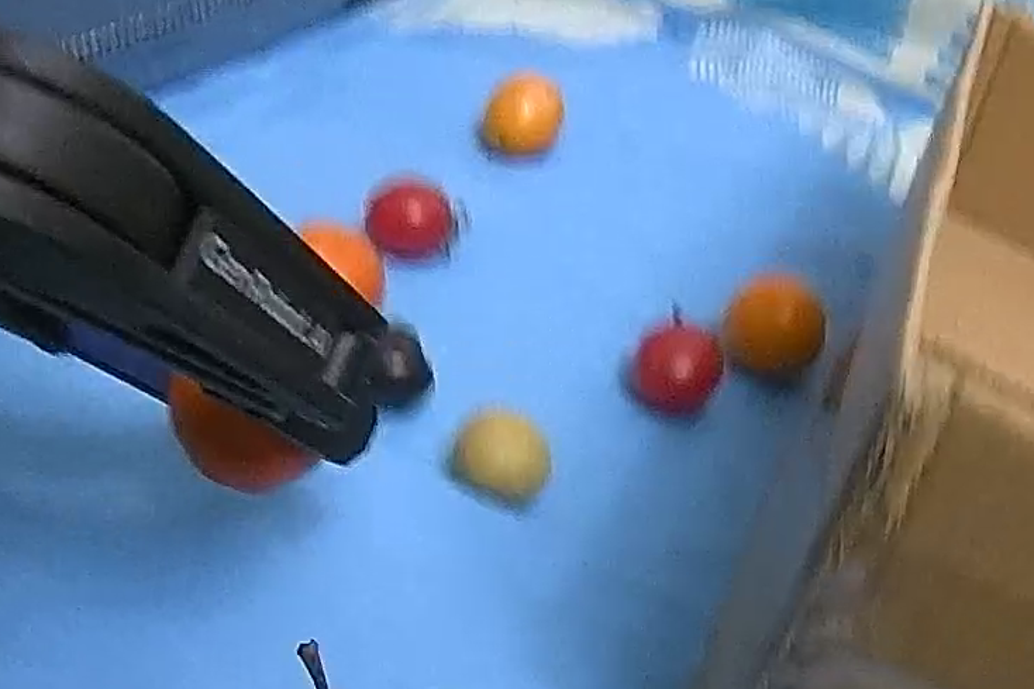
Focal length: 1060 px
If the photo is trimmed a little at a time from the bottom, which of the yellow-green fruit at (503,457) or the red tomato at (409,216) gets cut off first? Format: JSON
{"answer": "the yellow-green fruit"}
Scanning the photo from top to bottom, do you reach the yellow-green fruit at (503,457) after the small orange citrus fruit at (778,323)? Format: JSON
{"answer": "yes"}
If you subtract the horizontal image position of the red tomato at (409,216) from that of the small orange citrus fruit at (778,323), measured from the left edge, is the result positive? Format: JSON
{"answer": "yes"}
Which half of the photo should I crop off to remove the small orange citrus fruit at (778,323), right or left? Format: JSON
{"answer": "right"}
